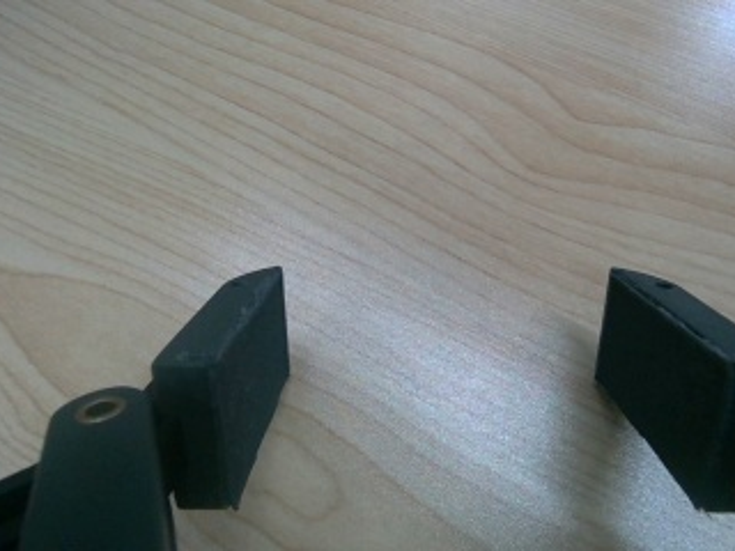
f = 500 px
Looking through the camera, the spot at (366, 228) is about 12 cm away.
Looking through the camera, the spot at (214, 212) is about 13 cm away.
Looking through the camera, the spot at (354, 230) is about 12 cm away.
